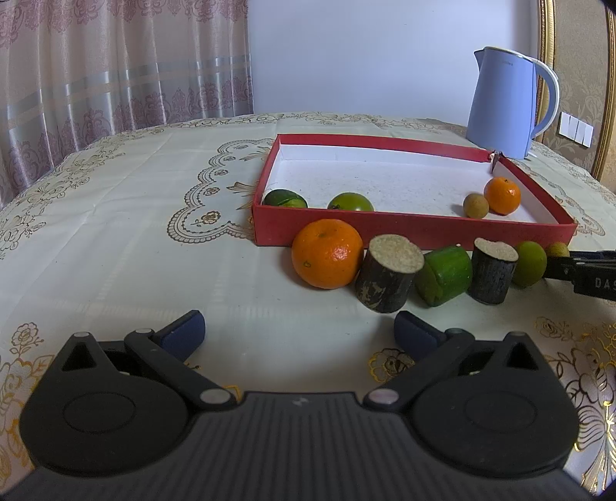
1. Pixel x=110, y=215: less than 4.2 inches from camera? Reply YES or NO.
NO
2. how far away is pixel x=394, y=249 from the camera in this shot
15.6 centimeters
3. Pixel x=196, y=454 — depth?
4.0 centimeters
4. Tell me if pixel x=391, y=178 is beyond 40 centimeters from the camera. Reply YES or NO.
NO
